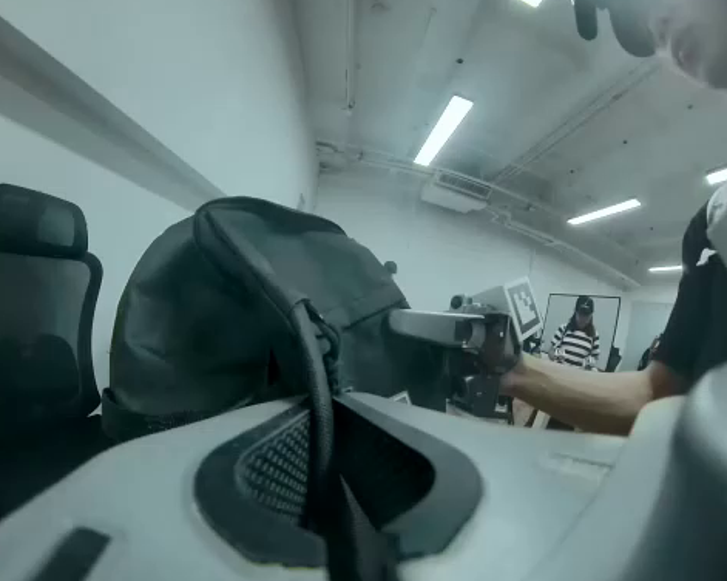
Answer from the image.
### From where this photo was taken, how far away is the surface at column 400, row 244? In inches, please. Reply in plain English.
In camera coordinates, the surface at column 400, row 244 has a depth of 154.3 inches.

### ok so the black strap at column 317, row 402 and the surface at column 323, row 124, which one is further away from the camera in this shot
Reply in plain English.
When the black strap at column 317, row 402 and the surface at column 323, row 124 are compared by camera distance, the farther is the surface at column 323, row 124.

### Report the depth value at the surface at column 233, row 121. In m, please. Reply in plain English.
From the viewpoint of this photo, the surface at column 233, row 121 is 1.027 meters away.

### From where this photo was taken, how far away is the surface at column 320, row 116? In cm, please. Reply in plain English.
The distance between the lens and the surface at column 320, row 116 is 249.6 centimeters.

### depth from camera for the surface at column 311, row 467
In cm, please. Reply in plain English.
In camera coordinates, the surface at column 311, row 467 has a depth of 8.8 centimeters.

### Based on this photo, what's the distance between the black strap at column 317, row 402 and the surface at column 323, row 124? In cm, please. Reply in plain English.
Between the black strap at column 317, row 402 and the surface at column 323, row 124, the distance is 343.9 centimeters.

